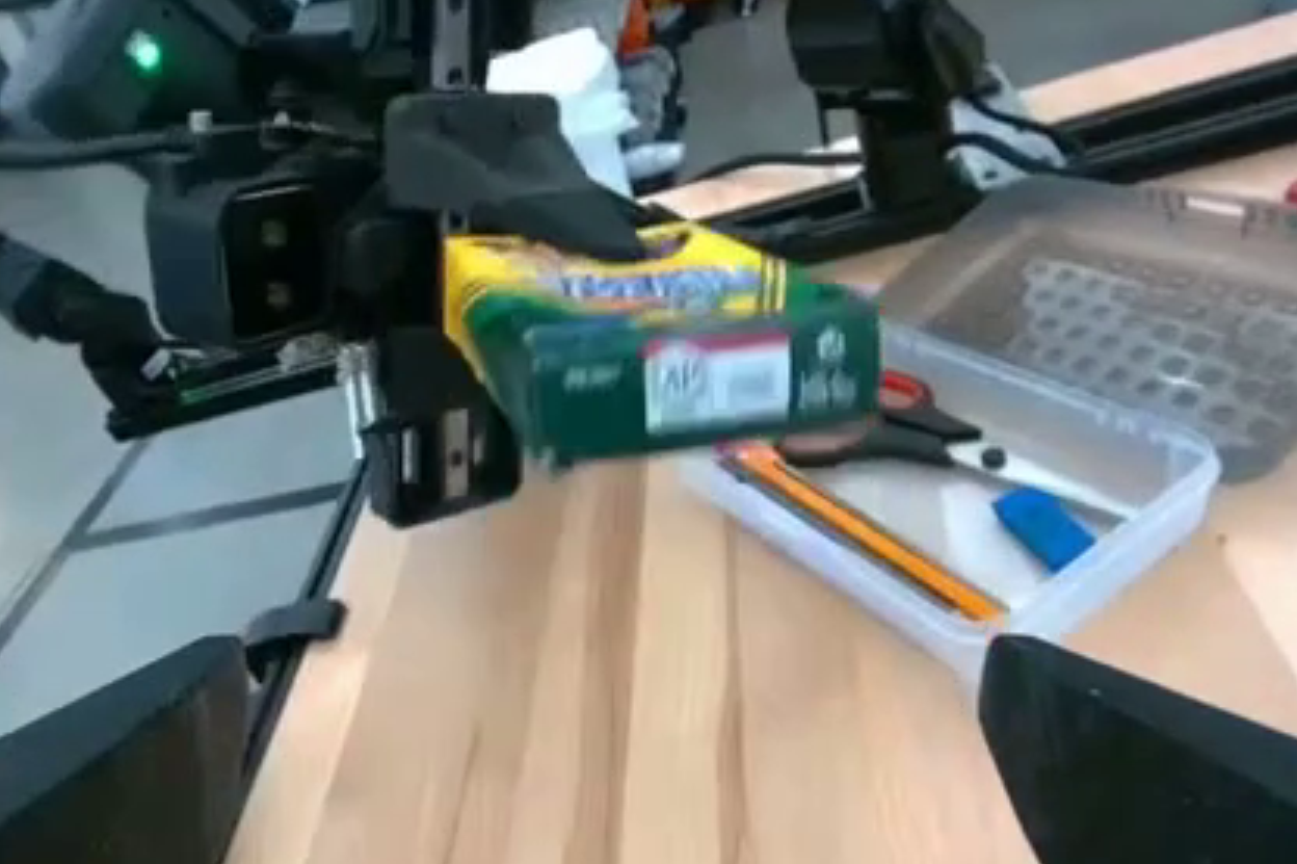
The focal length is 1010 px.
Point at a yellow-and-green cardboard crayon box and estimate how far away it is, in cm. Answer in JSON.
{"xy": [681, 350], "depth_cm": 18.9}
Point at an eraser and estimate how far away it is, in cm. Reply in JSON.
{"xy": [1033, 516], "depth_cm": 41.0}
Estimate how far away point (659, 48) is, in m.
3.215
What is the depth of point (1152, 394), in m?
0.436
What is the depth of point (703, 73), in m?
3.439
